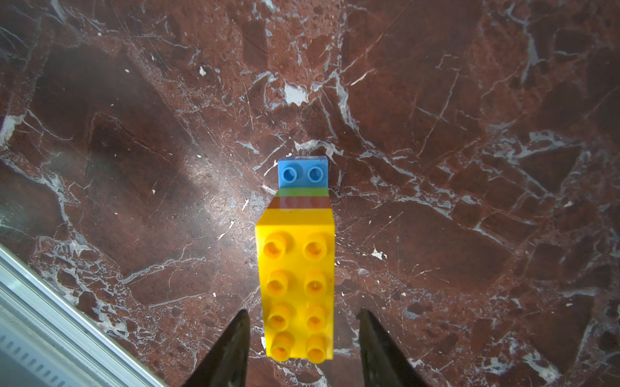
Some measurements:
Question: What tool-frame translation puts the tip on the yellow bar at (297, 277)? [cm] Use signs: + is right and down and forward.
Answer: (-0.3, -1.9, 0.3)

